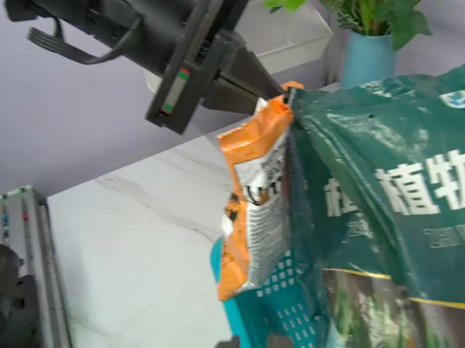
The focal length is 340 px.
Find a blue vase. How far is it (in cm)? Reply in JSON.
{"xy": [370, 54], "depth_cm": 51.3}
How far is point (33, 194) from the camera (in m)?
0.617
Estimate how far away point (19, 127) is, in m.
0.572
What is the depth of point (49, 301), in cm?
44.8
